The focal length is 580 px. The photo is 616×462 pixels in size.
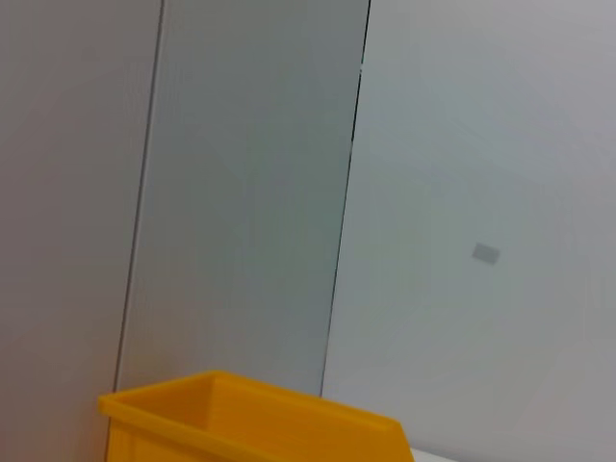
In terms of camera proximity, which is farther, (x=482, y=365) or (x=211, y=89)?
(x=482, y=365)

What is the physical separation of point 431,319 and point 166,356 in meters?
0.380

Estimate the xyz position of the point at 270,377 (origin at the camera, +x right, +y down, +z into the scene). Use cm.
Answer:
(-3.6, 16.9, 68.9)

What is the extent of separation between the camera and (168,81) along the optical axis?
1.587ft

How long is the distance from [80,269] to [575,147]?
0.577 meters

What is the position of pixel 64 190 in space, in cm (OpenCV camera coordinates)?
(-16.3, -3.0, 40.5)

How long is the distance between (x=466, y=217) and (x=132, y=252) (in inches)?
17.67

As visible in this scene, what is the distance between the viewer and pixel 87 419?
446mm

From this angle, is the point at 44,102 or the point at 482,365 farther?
the point at 482,365

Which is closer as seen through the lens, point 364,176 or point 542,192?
point 542,192

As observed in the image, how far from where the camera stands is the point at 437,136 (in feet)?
2.540

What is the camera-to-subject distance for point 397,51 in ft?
2.635

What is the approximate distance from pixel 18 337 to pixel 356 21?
0.596 metres

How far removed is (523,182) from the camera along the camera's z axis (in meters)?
0.729

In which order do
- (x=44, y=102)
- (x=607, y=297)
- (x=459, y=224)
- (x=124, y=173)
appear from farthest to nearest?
(x=459, y=224)
(x=607, y=297)
(x=124, y=173)
(x=44, y=102)

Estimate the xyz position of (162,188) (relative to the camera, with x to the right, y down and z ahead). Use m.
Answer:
(-0.116, -0.038, 0.489)

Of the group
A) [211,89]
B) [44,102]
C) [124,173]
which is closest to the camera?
[44,102]

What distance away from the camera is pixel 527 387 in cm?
71.5

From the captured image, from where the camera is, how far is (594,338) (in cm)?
68.9

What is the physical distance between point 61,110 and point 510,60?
0.564 m

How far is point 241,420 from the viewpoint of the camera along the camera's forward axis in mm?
517

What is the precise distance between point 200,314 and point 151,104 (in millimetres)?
200

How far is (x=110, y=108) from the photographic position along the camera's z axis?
432 mm
